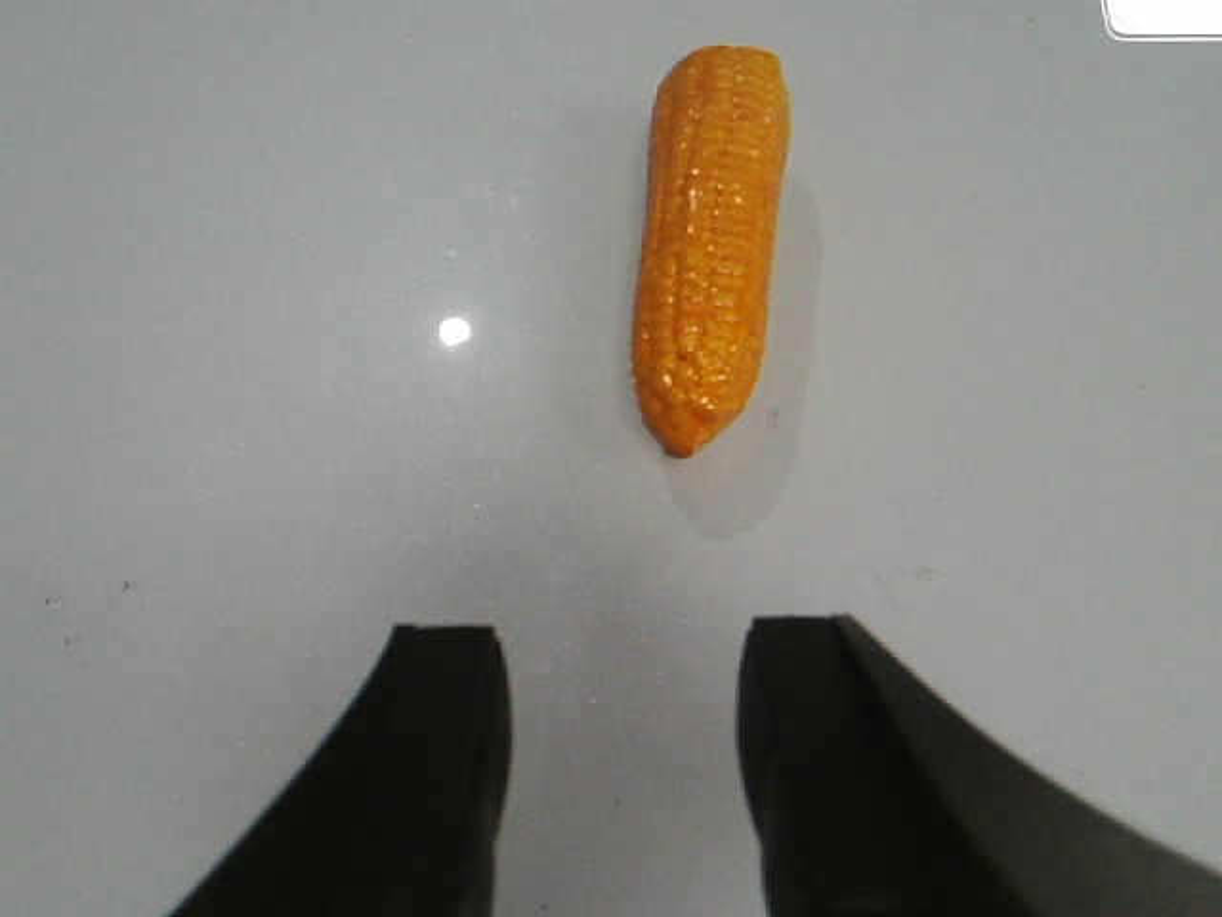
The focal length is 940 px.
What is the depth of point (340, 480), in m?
0.289
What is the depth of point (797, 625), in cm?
11.0
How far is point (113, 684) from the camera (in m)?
0.267
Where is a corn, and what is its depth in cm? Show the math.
Position in the image: (718, 134)
Edge pixels: (642, 245), (770, 257)
Span in pixels = sqrt((770 - 642)^2 + (257 - 245)^2) = 129 px
Actual span ≈ 3.7 cm
Depth = focal length * actual span / span in pixels = 940 * 3.7 / 129 = 27.0 cm
